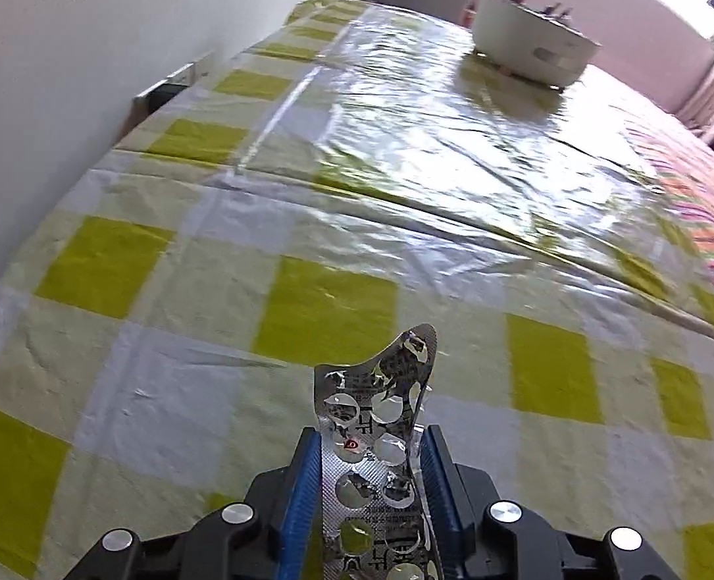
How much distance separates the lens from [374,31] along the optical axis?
0.52 metres

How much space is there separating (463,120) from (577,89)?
0.50 metres

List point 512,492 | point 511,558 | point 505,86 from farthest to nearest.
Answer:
point 505,86, point 512,492, point 511,558

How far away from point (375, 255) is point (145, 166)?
149 millimetres

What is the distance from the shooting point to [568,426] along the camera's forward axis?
0.518ft

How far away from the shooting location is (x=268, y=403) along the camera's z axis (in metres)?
0.14

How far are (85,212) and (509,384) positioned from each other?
0.750 feet

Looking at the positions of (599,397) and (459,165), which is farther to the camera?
(459,165)

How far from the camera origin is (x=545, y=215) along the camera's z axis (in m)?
0.27

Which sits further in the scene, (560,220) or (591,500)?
(560,220)

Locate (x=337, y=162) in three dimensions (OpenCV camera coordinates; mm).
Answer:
(-12, -81, 248)

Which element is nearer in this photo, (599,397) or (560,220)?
(599,397)

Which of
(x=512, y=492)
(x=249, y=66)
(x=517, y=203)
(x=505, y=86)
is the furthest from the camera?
(x=505, y=86)

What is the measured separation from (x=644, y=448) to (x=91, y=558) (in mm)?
228

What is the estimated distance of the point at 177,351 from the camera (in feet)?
0.47

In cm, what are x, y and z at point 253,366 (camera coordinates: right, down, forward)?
(-3.9, 2.8, 14.7)

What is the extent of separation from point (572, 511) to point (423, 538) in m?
0.08

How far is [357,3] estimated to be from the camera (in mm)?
675

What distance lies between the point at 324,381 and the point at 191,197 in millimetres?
134

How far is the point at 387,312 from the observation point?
17.8cm

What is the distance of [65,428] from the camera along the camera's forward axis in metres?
0.11

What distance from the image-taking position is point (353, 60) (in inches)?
15.54

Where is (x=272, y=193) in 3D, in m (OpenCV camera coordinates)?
(-0.046, -0.053, 0.214)
